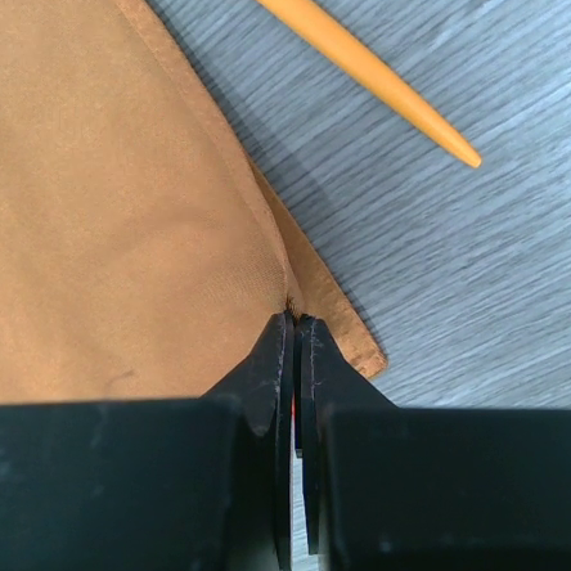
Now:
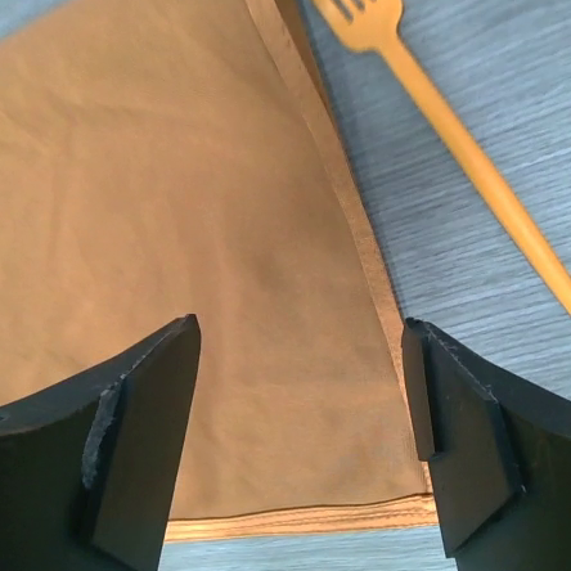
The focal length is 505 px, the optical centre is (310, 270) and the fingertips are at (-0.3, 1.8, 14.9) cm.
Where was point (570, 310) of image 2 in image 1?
[416, 123]
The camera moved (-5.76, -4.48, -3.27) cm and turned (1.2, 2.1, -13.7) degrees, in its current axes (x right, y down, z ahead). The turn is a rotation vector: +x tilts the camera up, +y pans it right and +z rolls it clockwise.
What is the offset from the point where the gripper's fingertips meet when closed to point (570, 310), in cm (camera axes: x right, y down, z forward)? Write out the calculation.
Match in image 1: (416, 123)
Lens distortion: small
Without the rotation = (416, 123) rotated by (-1.2, -2.1, 13.7) degrees = (427, 162)
Disparity in y = 162 - 310 = -148 px
Pixels from centre = 162 - 270 = -108 px
Depth = (focal length * move down - pixels from centre * move ahead) / disparity = (505 * (-4.48) - (-108) * (-3.27)) / (-148) = (-2262.4 - 353.16) / (-148) = -2615.56 / (-148) = 17.7 cm
Right of the camera = (x - centre x) * depth / focal length = (570 - 310) * 17.7 / 505 = 9.1 cm
Down from the camera = (y - centre y) * depth / focal length = (310 - 270) * 17.7 / 505 = 1.4 cm
From the fingertips = (right, down, depth) - fingertips = (9.1, 1.4, 17.7) - (-0.3, 1.8, 14.9) = (9.4, -0.4, 2.8) cm
Would closing now pinch that exact spot? no
